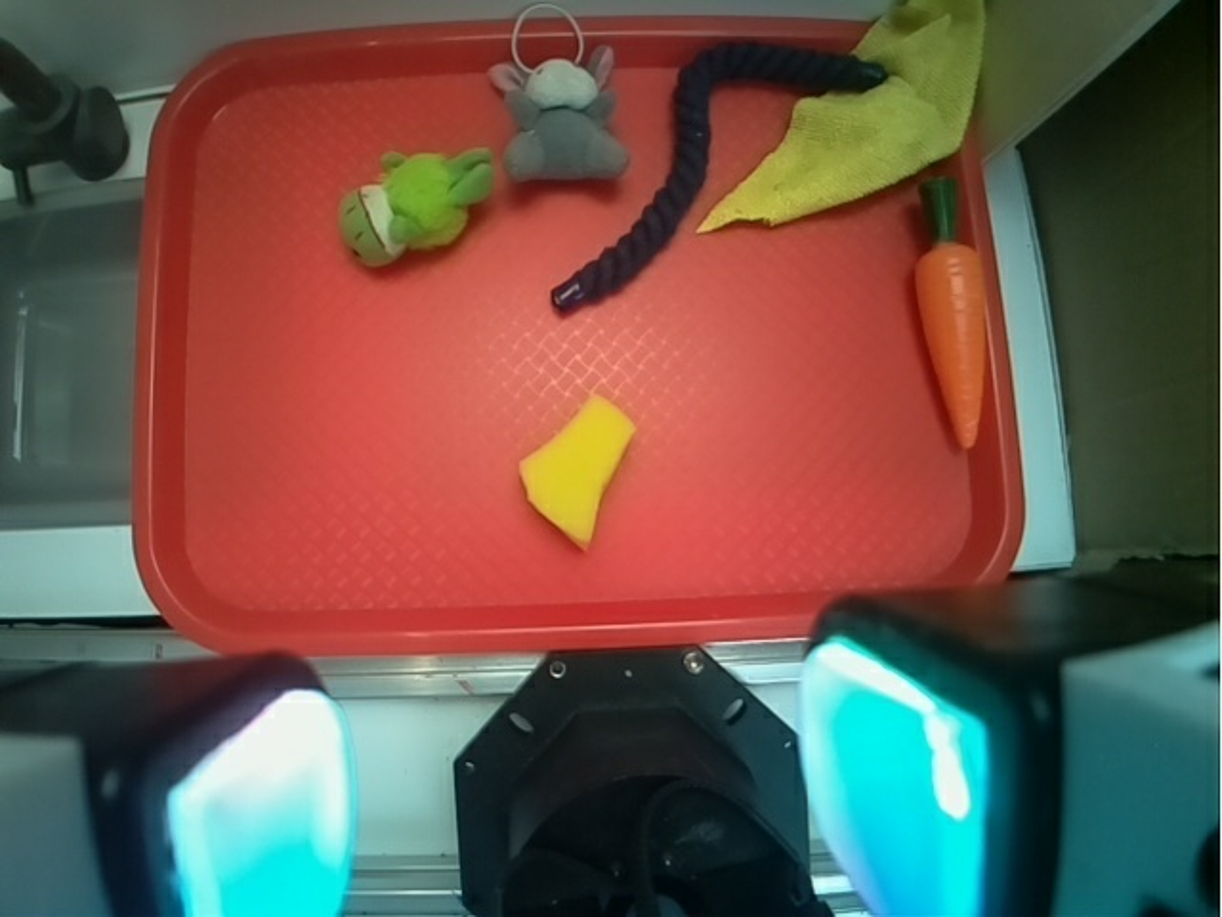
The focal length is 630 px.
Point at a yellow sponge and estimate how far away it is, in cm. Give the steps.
Position in the image: (575, 470)
Edge pixels: (542, 516), (634, 424)
Size in the image = √((634 − 542)² + (516 − 424)²) = 130 px
Real size ≈ 5.4 cm
Distance from the camera = focal length × real size / size in the image = 630 × 5.4 / 130 = 26.2 cm
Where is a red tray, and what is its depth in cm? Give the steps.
Position in the image: (193, 556)
Edge pixels: (139, 349), (1001, 318)
Size in the image = √((1001 − 139)² + (349 − 318)²) = 863 px
Real size ≈ 40.5 cm
Distance from the camera = focal length × real size / size in the image = 630 × 40.5 / 863 = 29.6 cm
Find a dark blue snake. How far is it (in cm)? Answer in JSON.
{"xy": [690, 157], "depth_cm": 29.3}
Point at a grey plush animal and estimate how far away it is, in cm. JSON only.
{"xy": [564, 119], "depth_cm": 27.5}
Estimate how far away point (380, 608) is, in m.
0.285
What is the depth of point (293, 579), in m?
0.285
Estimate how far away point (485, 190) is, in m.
0.276
